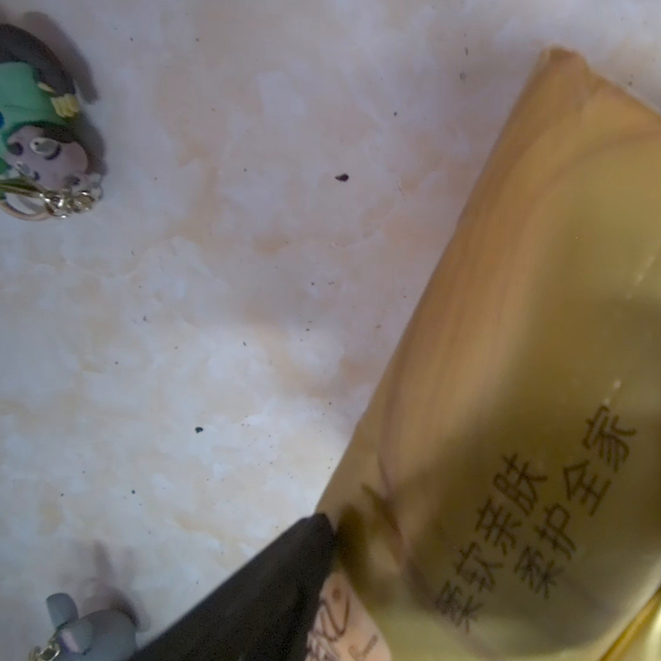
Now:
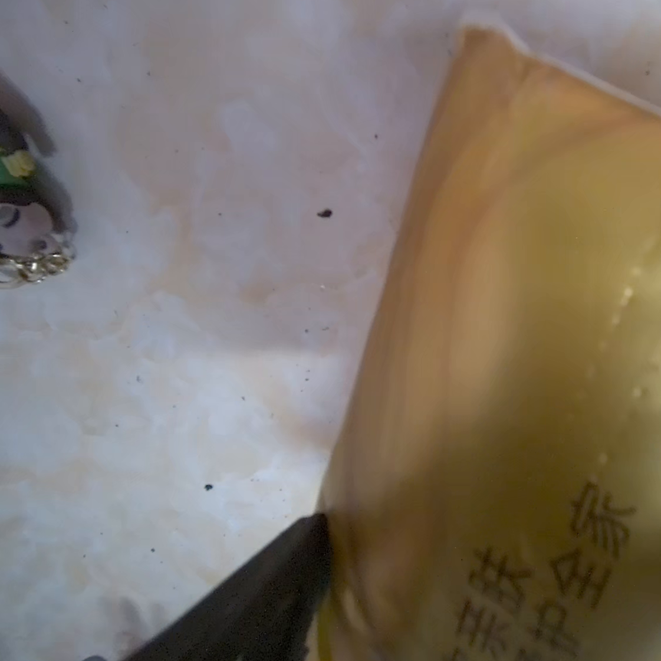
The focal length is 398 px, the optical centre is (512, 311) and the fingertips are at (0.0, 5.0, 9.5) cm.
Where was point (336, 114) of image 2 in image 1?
[362, 91]
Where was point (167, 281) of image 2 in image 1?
[186, 227]
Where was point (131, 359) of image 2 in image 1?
[140, 299]
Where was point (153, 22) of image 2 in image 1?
out of view
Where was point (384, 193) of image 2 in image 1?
[397, 163]
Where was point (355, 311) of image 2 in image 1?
[359, 269]
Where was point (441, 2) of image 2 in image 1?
[463, 7]
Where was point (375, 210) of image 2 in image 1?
[387, 178]
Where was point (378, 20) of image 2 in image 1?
[407, 16]
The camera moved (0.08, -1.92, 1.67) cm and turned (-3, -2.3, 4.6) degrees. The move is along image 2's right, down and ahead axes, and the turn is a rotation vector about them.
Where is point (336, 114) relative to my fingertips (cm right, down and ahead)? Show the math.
Same point in image 1: (362, 91)
Lens distortion: small, but non-square pixels can throw off triangulation
Depth ~ 12.5 cm
Right of the camera ~ -5.5 cm
Down from the camera ~ -5.8 cm
From the fingertips = (right, down, depth) - fingertips = (-5.5, -5.8, 12.5) - (0.0, 5.0, 9.5) = (-5.5, -10.8, 3.0) cm
Between the fingers? no
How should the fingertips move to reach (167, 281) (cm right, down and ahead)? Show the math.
Same point in image 1: (186, 227)
Lens distortion: small, but non-square pixels can throw off triangulation
Depth ~ 14.8 cm
Right of the camera = (x - centre x) * depth / focal length = (167 - 512) * 14.8 / 398 = -12.8 cm
Down from the camera = (y - centre y) * depth / focal length = (281 - 311) * 14.8 / 398 = -1.1 cm
From the fingertips = (right, down, depth) - fingertips = (-12.8, -1.1, 14.8) - (0.0, 5.0, 9.5) = (-12.8, -6.1, 5.3) cm
Between the fingers? no
